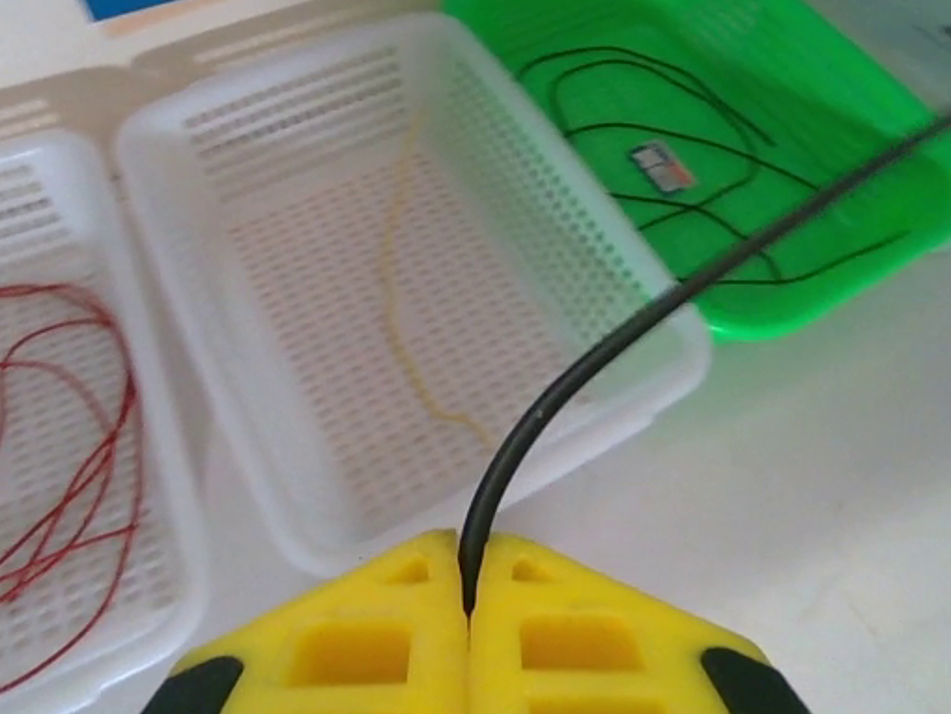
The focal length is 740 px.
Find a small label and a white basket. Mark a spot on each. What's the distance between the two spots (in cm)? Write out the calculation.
Small label: pixel (652, 157), depth ≈ 61.3 cm
White basket: pixel (262, 172), depth ≈ 56.8 cm
Offset in the image plane ≈ 31.4 cm
Depth offset = 61.3 - 56.8 = 4.5 cm
Distance = sqrt(offset in the image plane^2 + depth offset^2) = sqrt(31.4^2 + 4.5^2) = 31.7 cm
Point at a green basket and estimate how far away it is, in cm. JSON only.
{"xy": [703, 88], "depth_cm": 65.4}
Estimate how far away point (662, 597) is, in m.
0.448
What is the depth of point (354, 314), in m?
0.533
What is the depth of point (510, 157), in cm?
52.4
